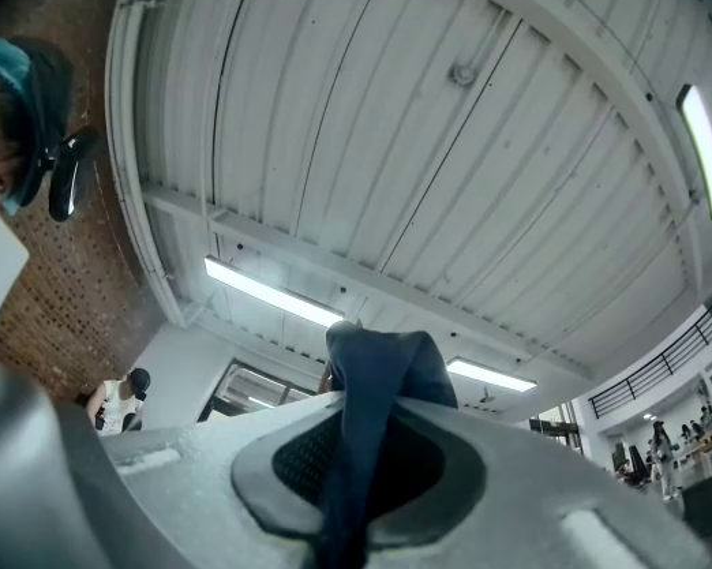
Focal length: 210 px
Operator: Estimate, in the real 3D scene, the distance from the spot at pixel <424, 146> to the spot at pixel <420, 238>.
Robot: About 0.56 metres
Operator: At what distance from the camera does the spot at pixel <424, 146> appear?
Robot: About 0.97 metres
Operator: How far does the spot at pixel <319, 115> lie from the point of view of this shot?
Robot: About 0.97 metres
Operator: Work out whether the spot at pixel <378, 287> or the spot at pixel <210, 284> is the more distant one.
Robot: The spot at pixel <210, 284>
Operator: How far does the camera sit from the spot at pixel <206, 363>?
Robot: About 2.38 metres
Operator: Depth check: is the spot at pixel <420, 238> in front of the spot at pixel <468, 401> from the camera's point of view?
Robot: Yes
